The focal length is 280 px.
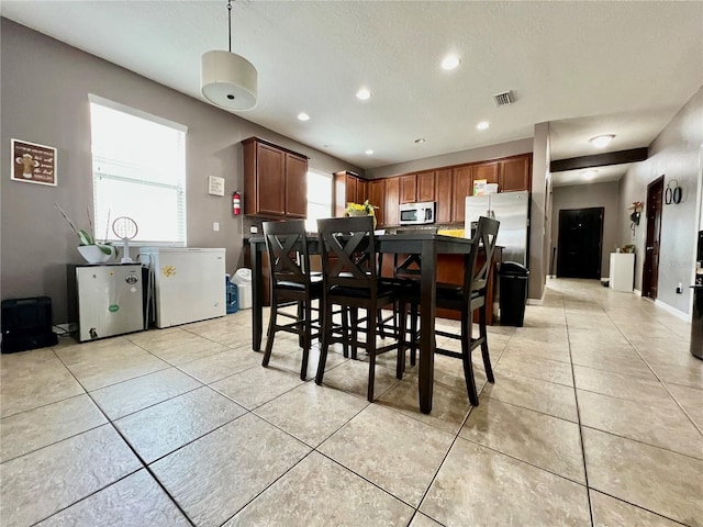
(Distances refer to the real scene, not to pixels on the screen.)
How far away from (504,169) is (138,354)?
5519mm

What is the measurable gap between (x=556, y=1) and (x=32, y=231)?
15.1ft

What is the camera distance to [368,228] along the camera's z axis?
1.52 m

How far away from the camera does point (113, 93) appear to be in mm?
2914

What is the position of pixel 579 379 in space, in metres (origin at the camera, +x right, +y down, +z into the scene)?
(1.47, 0.75, 1.83)

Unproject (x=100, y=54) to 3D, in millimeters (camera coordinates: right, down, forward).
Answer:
(-2436, -2031, 2756)

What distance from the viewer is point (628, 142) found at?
16.7 feet

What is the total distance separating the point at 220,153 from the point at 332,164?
2451mm

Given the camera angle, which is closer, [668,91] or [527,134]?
[668,91]

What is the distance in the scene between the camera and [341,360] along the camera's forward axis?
214 cm

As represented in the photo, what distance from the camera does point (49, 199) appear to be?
2.57 meters

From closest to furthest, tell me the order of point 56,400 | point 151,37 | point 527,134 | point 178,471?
point 178,471
point 56,400
point 151,37
point 527,134

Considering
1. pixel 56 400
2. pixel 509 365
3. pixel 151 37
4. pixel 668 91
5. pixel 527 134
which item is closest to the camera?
pixel 56 400

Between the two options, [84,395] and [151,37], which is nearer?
[84,395]

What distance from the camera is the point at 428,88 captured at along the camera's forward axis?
10.7ft

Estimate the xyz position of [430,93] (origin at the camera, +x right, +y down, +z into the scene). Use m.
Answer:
(0.94, -2.03, 3.39)

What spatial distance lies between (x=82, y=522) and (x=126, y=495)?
0.11 meters

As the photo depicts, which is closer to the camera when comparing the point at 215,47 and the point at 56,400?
the point at 56,400

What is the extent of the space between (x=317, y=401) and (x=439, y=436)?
0.65m

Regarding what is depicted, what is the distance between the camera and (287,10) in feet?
7.20

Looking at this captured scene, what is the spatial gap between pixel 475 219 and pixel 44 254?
17.4 feet

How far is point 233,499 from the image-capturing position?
94 cm

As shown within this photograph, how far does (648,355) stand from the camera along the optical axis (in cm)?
225
